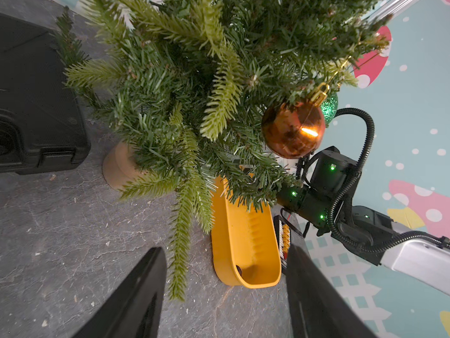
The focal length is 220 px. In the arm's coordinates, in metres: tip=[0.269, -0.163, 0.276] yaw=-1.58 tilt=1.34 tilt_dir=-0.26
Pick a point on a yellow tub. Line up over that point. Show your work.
Yellow tub: at (244, 242)
Spot straight below the gripper: (44, 337)
Error right in the image ≈ 0.319 m
Error up in the image ≈ 0.188 m
Image right, in the arm's axes = (cos(yaw), sin(yaw)) = (cos(-1.58), sin(-1.58)) = (-0.009, -1.000)
Image up, in the arm's axes = (-sin(yaw), cos(yaw)) = (1.000, -0.009)
Move = error right · image right + error up · image up = 0.319 · (-0.009, -1.000) + 0.188 · (1.000, -0.009) = (0.185, -0.321) m
New position = tip + move = (0.269, -0.163) + (0.185, -0.321) = (0.454, -0.484) m
Length of the move = √(0.185² + (-0.321)²) = 0.370 m
Lined up to begin with (within 0.02 m)? 0.370 ≥ 0.02, so no
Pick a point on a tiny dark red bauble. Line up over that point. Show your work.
Tiny dark red bauble: at (293, 125)
Spot straight below the gripper: (44, 337)
Error right in the image ≈ 0.032 m
Error up in the image ≈ 0.093 m
Image right, in the arm's axes = (cos(yaw), sin(yaw)) = (cos(-1.58), sin(-1.58)) = (-0.009, -1.000)
Image up, in the arm's axes = (-sin(yaw), cos(yaw)) = (1.000, -0.009)
Move = error right · image right + error up · image up = 0.032 · (-0.009, -1.000) + 0.093 · (1.000, -0.009) = (0.093, -0.033) m
New position = tip + move = (0.269, -0.163) + (0.093, -0.033) = (0.362, -0.196) m
Length of the move = √(0.093² + (-0.033)²) = 0.099 m
Lined up to begin with (within 0.02 m)? 0.099 ≥ 0.02, so no
